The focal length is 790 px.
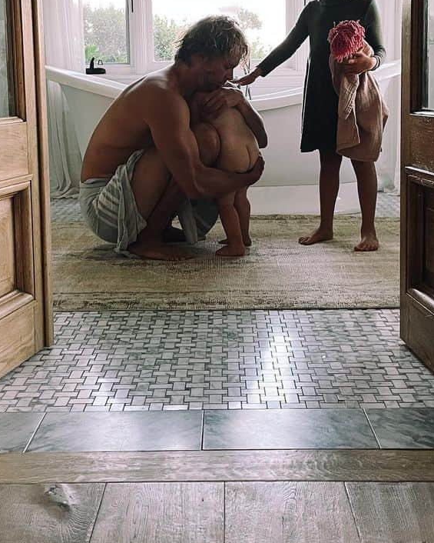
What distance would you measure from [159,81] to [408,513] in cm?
206

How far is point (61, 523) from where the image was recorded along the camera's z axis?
1260 mm

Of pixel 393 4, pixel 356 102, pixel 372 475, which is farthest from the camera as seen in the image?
pixel 393 4

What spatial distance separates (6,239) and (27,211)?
9 centimetres

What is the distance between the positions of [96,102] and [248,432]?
296cm

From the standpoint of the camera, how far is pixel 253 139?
322 centimetres

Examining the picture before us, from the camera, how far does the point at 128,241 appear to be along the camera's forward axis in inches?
124

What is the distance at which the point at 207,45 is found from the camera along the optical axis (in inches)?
115

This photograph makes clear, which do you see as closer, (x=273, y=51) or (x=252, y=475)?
(x=252, y=475)

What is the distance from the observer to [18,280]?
199 cm

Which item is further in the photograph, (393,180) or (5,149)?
(393,180)

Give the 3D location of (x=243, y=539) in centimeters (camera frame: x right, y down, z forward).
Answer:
(4, 39, 121)

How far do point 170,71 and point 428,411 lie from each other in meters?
1.79

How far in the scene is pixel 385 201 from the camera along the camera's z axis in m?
4.60

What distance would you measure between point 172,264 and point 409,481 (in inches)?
67.7

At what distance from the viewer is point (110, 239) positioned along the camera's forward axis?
3.22 meters

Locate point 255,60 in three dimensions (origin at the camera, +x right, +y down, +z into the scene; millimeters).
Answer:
(262, -1431, 5234)

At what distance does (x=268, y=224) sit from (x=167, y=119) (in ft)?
3.64

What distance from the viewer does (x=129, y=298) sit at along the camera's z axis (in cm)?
256

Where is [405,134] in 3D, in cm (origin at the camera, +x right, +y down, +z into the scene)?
(48, -35, 200)

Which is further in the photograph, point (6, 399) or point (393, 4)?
point (393, 4)

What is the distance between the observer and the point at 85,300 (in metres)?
2.54

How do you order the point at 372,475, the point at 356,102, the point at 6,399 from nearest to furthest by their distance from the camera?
the point at 372,475 < the point at 6,399 < the point at 356,102
